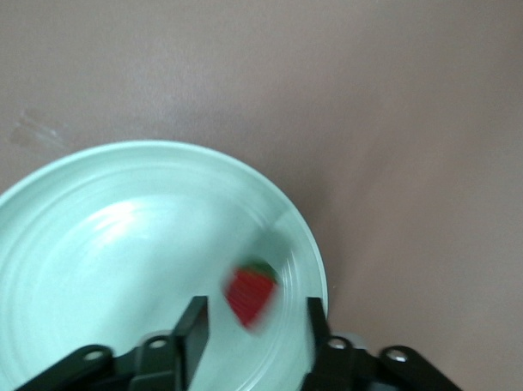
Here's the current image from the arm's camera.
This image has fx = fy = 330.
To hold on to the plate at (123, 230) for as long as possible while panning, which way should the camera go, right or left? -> Left.
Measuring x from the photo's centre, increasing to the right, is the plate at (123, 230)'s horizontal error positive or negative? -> Negative.
